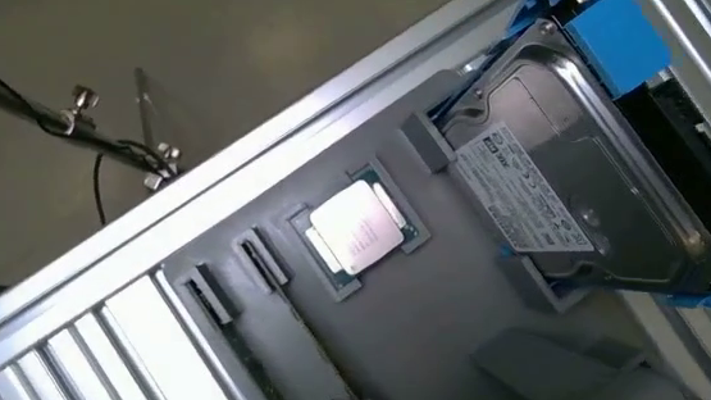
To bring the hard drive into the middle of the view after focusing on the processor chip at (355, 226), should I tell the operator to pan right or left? right
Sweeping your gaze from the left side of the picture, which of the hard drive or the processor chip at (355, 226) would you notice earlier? the processor chip
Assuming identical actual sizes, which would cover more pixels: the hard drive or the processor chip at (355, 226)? the hard drive
